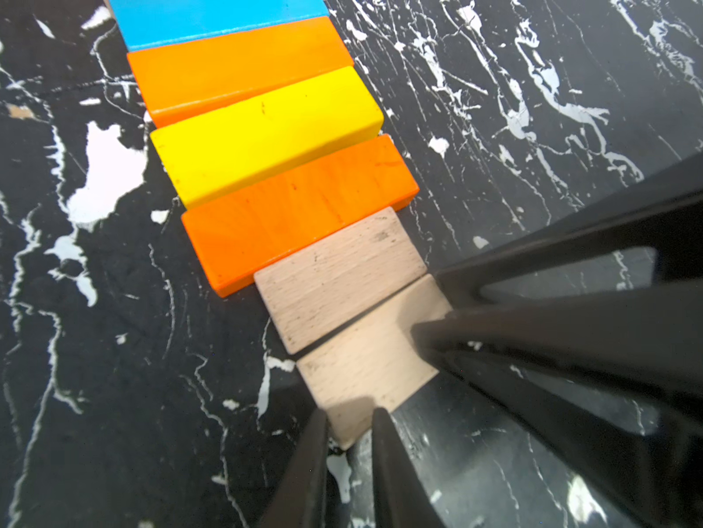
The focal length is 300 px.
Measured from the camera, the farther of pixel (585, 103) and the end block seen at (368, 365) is pixel (585, 103).
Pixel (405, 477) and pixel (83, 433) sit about 9.8 centimetres from each other.
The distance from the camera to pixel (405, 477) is 6.8 centimetres.
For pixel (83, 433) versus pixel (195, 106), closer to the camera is pixel (83, 433).
